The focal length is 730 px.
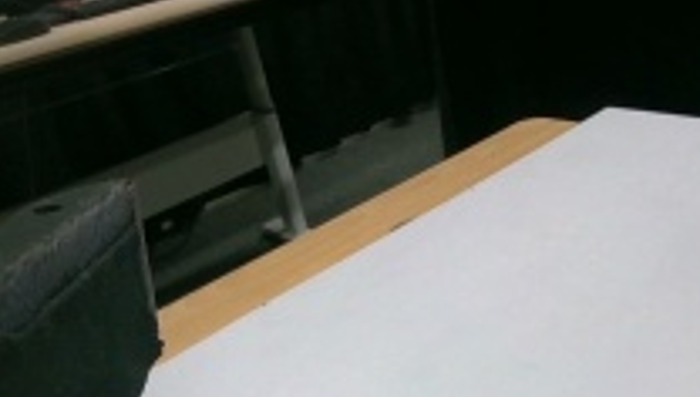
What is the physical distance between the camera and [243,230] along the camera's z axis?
2243 mm

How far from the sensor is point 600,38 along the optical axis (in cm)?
145.9

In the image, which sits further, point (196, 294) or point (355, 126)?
point (355, 126)

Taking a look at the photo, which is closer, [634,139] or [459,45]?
[634,139]

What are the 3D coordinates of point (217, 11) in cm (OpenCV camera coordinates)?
(-21.6, -30.9, 127.3)

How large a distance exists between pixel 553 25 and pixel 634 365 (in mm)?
1328

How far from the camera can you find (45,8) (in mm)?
1599

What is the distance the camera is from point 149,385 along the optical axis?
42.6 cm

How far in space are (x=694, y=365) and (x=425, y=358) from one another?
13.9 centimetres

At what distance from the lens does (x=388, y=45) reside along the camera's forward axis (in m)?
2.722

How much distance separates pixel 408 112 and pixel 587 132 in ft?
7.329

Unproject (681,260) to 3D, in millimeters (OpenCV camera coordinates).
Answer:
(200, 37, 420)

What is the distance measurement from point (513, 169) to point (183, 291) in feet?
4.974

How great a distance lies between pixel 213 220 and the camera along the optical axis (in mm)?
2364

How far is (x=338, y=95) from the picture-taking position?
2651 millimetres

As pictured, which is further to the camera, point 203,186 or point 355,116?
point 355,116

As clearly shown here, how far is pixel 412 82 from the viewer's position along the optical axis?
2.835m

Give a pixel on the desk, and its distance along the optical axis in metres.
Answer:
[600,395], 0.331 metres
